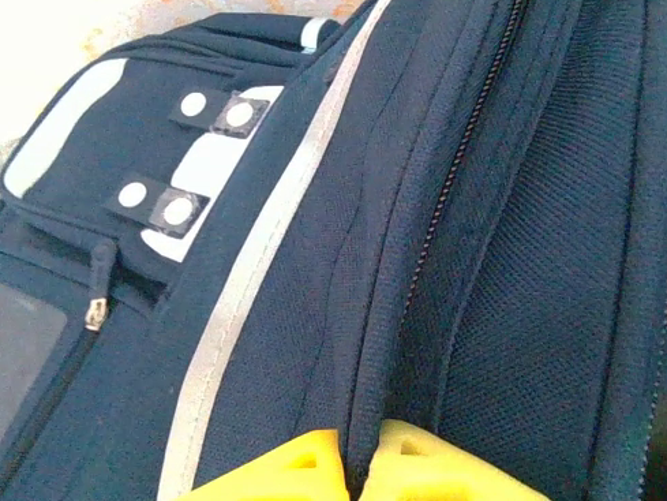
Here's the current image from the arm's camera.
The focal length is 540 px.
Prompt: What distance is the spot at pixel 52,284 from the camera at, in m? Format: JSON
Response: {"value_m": 0.291}

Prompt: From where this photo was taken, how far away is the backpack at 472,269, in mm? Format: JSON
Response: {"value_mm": 93}

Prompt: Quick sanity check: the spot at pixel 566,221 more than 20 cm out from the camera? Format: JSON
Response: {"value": false}

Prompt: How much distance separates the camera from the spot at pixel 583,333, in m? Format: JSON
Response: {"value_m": 0.086}

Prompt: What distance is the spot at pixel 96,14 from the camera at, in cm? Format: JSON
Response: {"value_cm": 38.9}

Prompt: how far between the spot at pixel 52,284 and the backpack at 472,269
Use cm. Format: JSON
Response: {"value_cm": 26.4}

